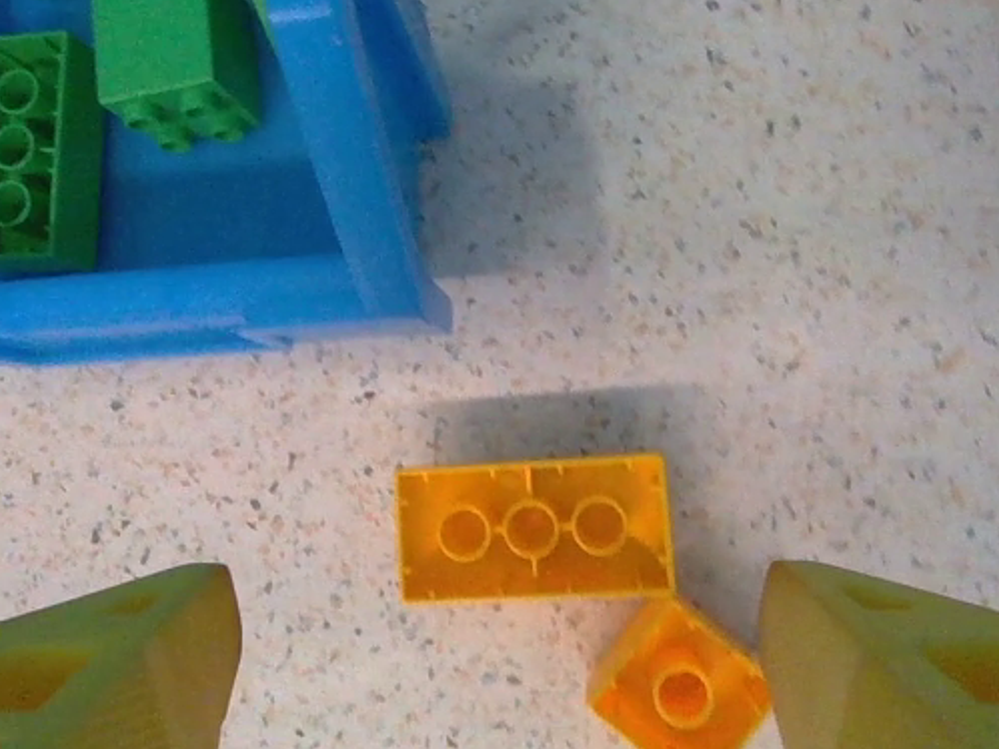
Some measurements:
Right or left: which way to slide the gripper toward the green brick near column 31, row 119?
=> left
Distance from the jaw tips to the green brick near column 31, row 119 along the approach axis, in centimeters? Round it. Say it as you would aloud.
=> fifteen centimetres
